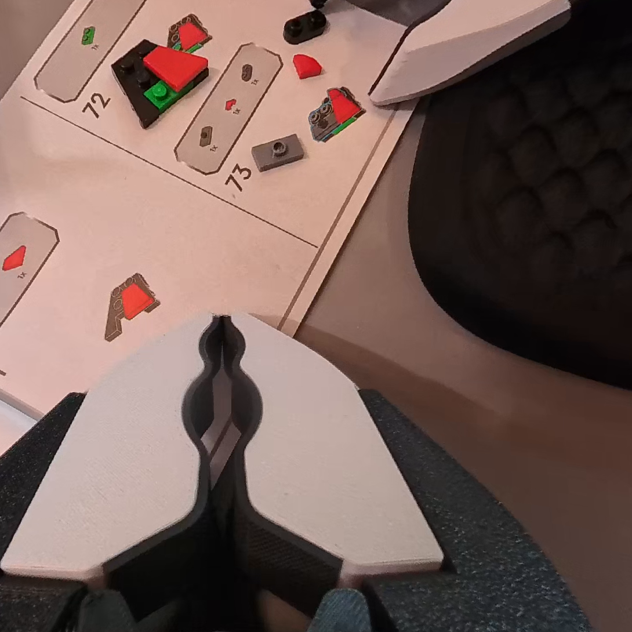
Range to the red quarter-round tile at (305, 66)? No need to be exact.
about 174 mm
Less than 70 mm between the lens and the open instruction booklet at (149, 214)?
no
Compare the depth of the spot at (62, 391) and the small black two-stud plate at (304, 26); which is closer to the camera?
the spot at (62, 391)
I want to know how far the grey one-stud plate at (276, 152) is from the camera. No need to be exact.
about 161 mm
Could you check if the spot at (602, 534) is closer to the camera than 100 mm?
no
I want to know how far the spot at (613, 324) is from the camera. No need to be exact.
about 156 mm
